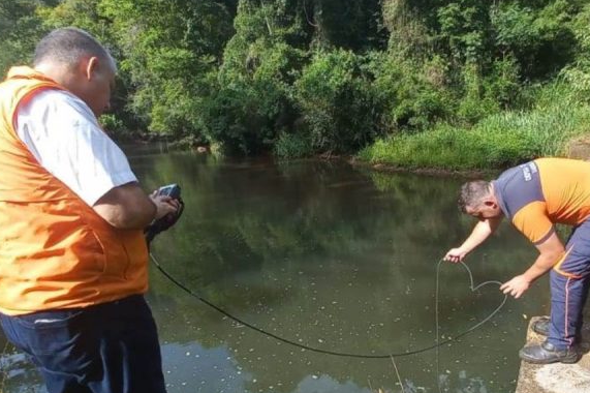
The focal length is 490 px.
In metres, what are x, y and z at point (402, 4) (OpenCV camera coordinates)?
(3.41, -6.09, 15.87)

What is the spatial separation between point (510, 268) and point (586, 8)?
10.8 metres

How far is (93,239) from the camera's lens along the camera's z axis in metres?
1.33

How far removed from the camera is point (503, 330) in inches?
167

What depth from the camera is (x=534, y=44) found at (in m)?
14.6

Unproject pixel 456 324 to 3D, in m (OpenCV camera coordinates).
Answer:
(1.47, 1.17, 4.42)

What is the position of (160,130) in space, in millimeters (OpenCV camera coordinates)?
(-5968, -2892, 21572)

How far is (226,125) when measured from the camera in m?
17.7

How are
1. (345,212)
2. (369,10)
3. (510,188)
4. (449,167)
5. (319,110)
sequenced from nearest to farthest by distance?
(510,188) < (345,212) < (449,167) < (319,110) < (369,10)

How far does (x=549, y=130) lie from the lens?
34.2 feet

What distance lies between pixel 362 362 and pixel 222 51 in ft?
66.9

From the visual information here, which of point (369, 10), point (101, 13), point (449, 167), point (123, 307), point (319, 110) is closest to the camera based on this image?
point (123, 307)

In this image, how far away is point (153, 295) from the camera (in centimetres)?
550

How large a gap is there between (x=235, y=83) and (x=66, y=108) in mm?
17256

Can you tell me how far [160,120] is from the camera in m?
20.6

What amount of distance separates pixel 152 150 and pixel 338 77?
1044 centimetres

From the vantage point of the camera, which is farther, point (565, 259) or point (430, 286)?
point (430, 286)

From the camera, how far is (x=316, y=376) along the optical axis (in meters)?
3.76

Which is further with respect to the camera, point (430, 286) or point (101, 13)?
point (101, 13)

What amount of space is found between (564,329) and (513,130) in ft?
31.3

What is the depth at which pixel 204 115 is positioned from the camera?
18.1m

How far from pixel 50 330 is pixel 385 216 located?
7554 mm

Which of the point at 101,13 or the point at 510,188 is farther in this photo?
the point at 101,13
